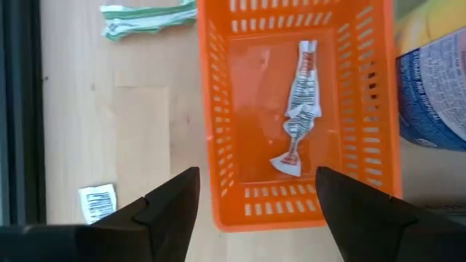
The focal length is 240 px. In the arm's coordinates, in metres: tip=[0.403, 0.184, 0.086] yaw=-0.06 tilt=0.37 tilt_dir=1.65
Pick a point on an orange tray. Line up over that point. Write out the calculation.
Orange tray: at (226, 146)
Spot straight below the gripper: (253, 159)
Offset right in the image ≈ -0.020 m
Offset up in the image ≈ 0.011 m
Image right, in the arm's axes = (cos(yaw), sin(yaw)) = (cos(-0.06), sin(-0.06)) = (0.998, -0.060)
Image up, in the arm's axes = (-sin(yaw), cos(yaw)) = (0.060, 0.998)
Move = offset right * image right + offset up * image up = -0.020 * (0.998, -0.060) + 0.011 * (0.060, 0.998) = (-0.019, 0.012) m
Goal = tip + move = (0.403, 0.184) + (-0.019, 0.012) = (0.384, 0.196) m
Length of the move = sqrt((-0.019)^2 + 0.012^2) = 0.022 m
Already lined up (within 0.02 m)? 0.022 >= 0.02, so no
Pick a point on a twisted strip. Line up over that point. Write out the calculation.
Twisted strip: at (298, 109)
Spot straight below the gripper: (253, 159)
Offset right in the image ≈ 0.035 m
Offset up in the image ≈ 0.038 m
Image right, in the arm's axes = (cos(yaw), sin(yaw)) = (cos(-0.06), sin(-0.06)) = (0.998, -0.060)
Image up, in the arm's axes = (-sin(yaw), cos(yaw)) = (0.060, 0.998)
Move = offset right * image right + offset up * image up = 0.035 * (0.998, -0.060) + 0.038 * (0.060, 0.998) = (0.037, 0.036) m
Goal = tip + move = (0.403, 0.184) + (0.037, 0.036) = (0.440, 0.220) m
Length of the move = sqrt(0.037^2 + 0.036^2) = 0.052 m
Already lined up (within 0.02 m)? 0.052 >= 0.02, so no
